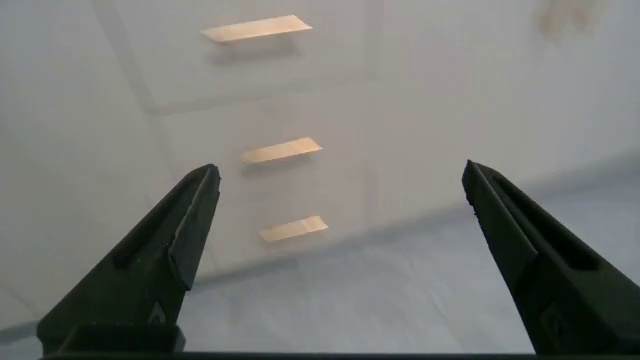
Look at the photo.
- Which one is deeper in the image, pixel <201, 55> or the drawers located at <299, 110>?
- the drawers located at <299, 110>
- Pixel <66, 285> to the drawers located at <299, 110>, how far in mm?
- about 688 mm
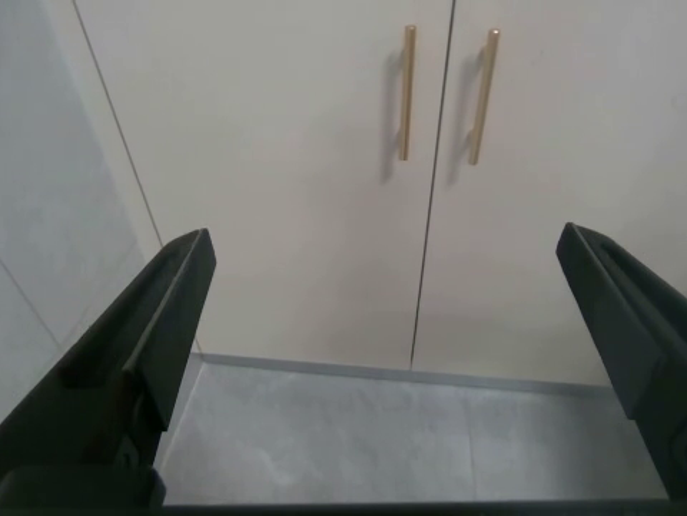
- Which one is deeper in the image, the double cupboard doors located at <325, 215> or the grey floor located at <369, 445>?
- the grey floor
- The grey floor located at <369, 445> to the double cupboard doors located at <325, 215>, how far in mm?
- about 470 mm
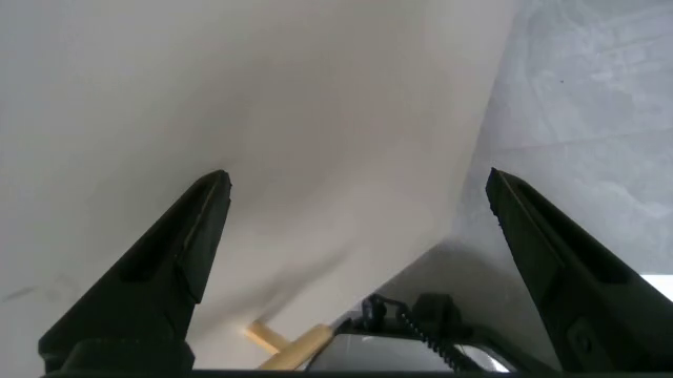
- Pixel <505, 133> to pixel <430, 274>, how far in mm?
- about 332 mm
